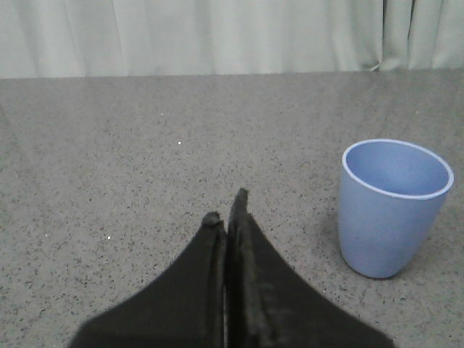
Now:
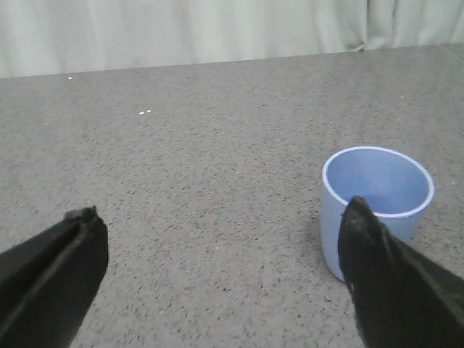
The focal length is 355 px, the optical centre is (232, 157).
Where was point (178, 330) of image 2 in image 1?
hidden
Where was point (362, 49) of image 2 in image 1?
[378, 69]
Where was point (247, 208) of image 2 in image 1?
[263, 202]
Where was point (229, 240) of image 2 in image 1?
hidden
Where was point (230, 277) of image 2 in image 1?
hidden
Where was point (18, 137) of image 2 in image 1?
[42, 128]
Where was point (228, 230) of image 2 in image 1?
hidden
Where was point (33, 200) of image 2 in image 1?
[54, 183]
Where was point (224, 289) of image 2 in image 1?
hidden
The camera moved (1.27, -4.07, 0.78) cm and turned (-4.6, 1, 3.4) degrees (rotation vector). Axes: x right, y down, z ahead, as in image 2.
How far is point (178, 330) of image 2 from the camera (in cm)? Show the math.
Match in image 1: hidden, so can't triangulate
Estimated depth ≈ 29.3 cm
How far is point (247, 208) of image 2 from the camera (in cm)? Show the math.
Match in image 1: (263, 202)
Lens distortion: small
Corrected for the turn = (263, 202) rotated by (4.6, -1, -3.4) degrees = (258, 172)
Disparity in y = 172 − 208 = -36 px
Pixels from centre = 172 − 157 = 15 px
Depth = (focal length × move down − pixels from centre × move ahead) / disparity = (355 × (-4.07) − 15 × 0.78) / (-36) = (-1444.85 − 11.7) / (-36) = -1456.55 / (-36) = 40.5 cm
